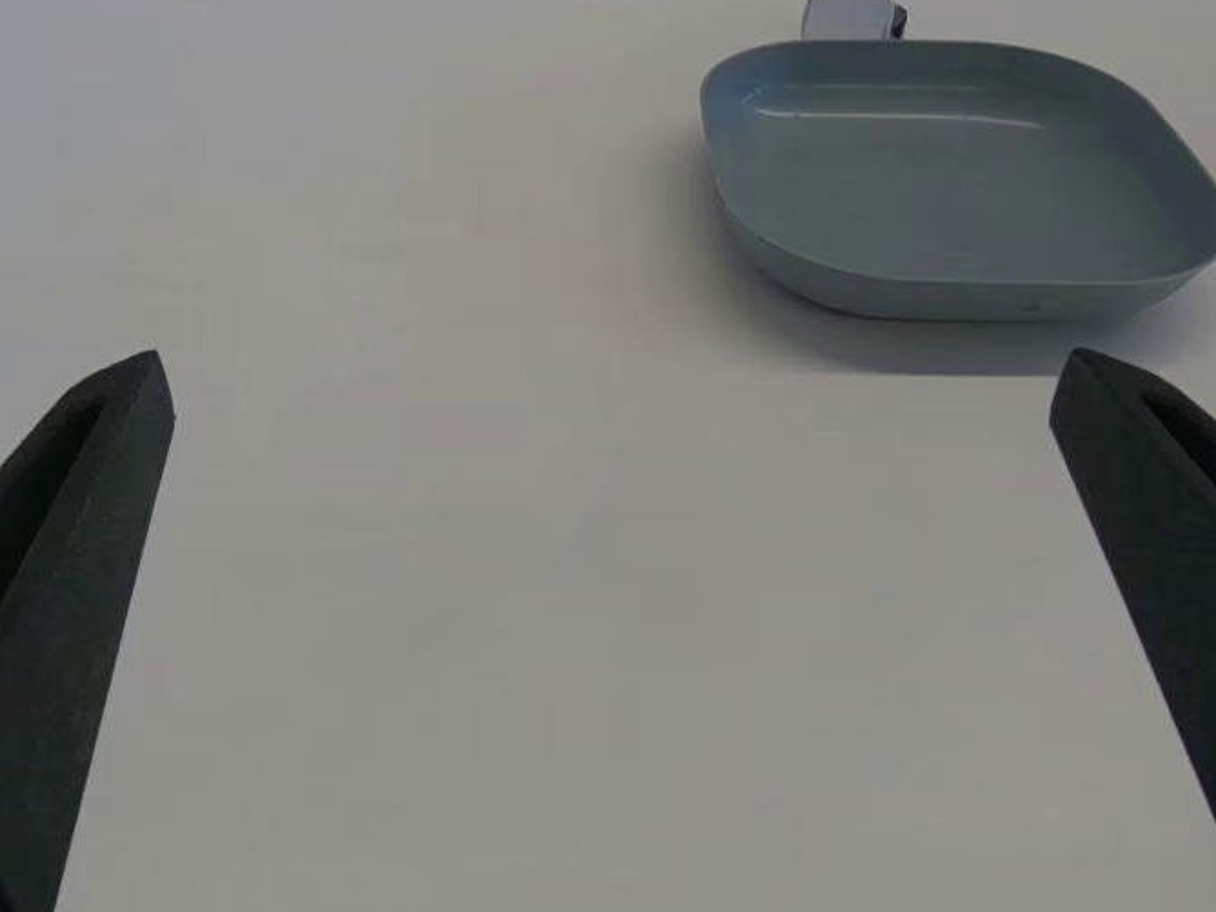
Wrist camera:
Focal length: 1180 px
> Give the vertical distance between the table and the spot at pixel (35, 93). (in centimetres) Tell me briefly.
It's 0.0cm up.
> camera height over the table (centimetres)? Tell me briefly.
It's 18.1cm up.
